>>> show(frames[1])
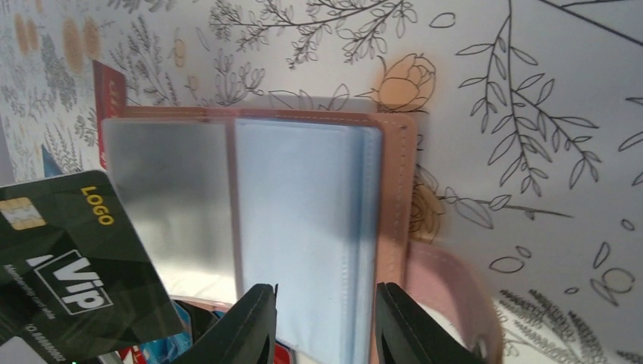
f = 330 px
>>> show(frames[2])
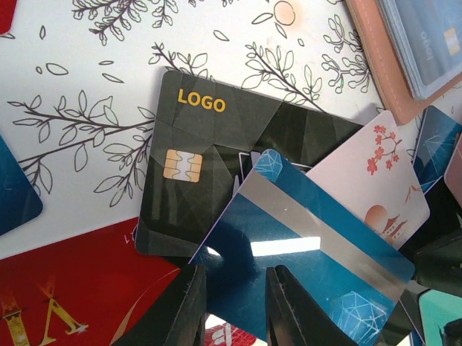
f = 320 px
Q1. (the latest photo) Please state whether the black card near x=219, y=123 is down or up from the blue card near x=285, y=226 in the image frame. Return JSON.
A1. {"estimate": "up"}

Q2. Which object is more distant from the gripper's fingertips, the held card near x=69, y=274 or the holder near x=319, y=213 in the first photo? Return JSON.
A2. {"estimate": "held card"}

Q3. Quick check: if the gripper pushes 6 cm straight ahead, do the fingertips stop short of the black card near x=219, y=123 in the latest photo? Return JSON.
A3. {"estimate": false}

